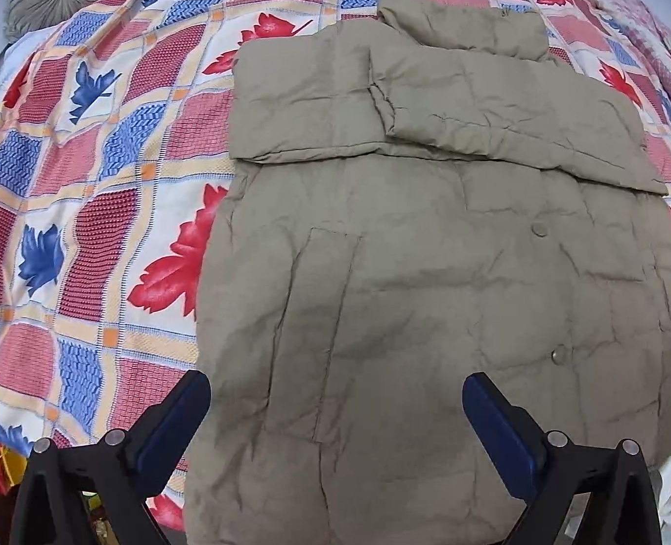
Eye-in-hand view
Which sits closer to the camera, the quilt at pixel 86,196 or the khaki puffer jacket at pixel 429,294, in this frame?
That would be the khaki puffer jacket.
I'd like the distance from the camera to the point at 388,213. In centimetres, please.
Roughly 21.8 centimetres from the viewpoint.
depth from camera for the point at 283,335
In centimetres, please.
The camera is 19.8 centimetres from the point at 283,335.
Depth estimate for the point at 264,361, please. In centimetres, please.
It's roughly 19.5 centimetres from the lens.
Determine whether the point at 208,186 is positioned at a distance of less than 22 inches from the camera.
yes
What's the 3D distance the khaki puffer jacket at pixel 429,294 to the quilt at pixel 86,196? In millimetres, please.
It's about 388 millimetres.
